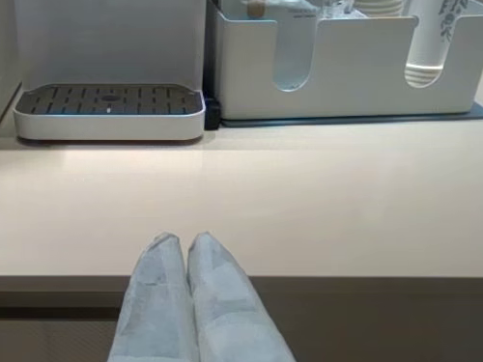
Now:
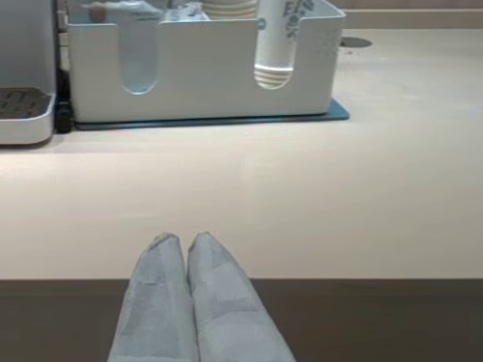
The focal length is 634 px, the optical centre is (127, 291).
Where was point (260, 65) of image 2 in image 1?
[411, 63]
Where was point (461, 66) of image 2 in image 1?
out of view
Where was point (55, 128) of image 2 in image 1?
[205, 125]
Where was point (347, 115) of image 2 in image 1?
out of view
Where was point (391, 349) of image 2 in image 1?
out of view
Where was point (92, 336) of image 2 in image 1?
[294, 334]
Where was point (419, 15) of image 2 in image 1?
out of view
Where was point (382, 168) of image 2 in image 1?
out of view
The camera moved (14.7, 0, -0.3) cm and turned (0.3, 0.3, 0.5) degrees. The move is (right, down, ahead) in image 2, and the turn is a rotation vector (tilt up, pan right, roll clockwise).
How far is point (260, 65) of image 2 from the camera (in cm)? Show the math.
In image 1: (411, 63)
Lens distortion: small
Without the rotation = (411, 63) rotated by (-0.3, -0.3, -0.5) degrees = (405, 65)
Shift in x = 405 - 260 = 145 px
Pixels from centre = 405 - 127 = 278 px
Depth = (focal length * move right - pixels from centre * move ahead) / shift = (634 * 14.7 - 278 * (-0.3)) / 145 = (9319.8 - (-83.4)) / 145 = 9403.2 / 145 = 64.8 cm
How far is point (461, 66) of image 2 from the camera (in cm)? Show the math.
In image 1: out of view, so can't triangulate
Depth: about 82.7 cm
